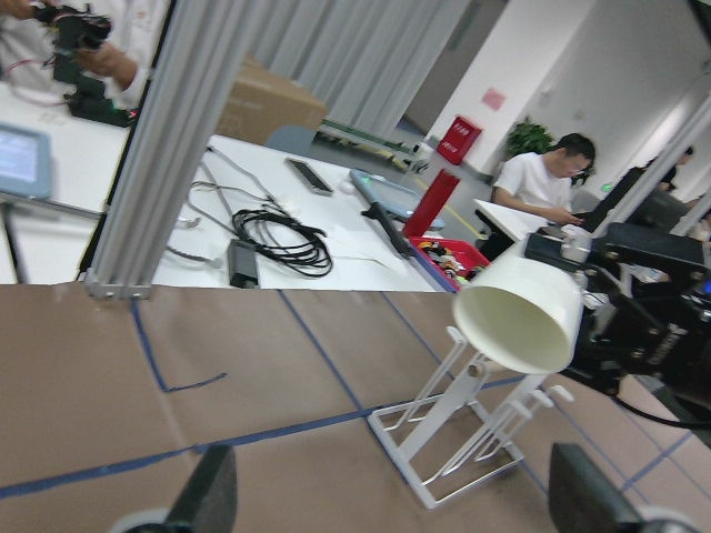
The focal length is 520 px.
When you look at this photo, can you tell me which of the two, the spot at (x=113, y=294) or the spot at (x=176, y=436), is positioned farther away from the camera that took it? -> The spot at (x=113, y=294).
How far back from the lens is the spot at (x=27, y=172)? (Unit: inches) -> 26.9 inches.
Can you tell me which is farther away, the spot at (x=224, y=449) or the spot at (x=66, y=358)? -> The spot at (x=66, y=358).
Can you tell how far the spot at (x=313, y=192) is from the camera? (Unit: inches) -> 40.1 inches.
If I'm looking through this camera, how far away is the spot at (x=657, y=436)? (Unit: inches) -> 34.4 inches.
